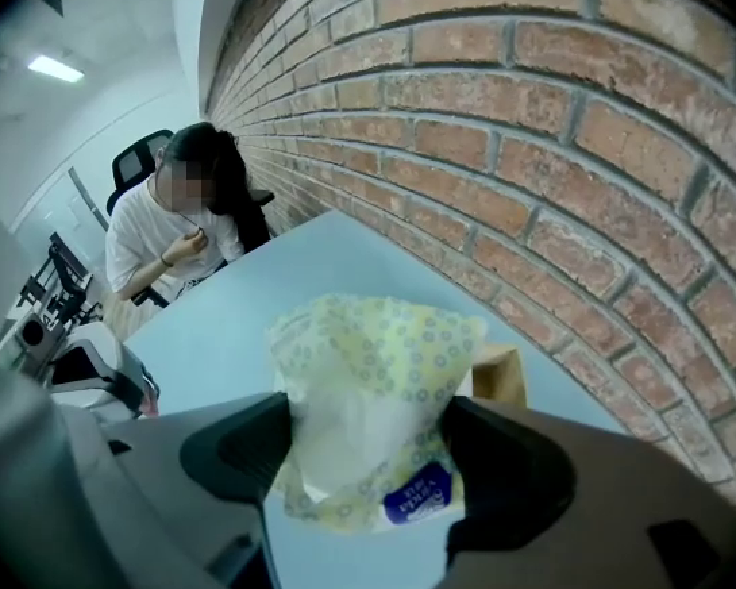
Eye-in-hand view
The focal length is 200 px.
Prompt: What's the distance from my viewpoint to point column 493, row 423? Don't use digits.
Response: five centimetres

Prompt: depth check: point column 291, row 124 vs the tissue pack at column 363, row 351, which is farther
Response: point column 291, row 124

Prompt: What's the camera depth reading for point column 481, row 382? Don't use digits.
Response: twenty-two centimetres

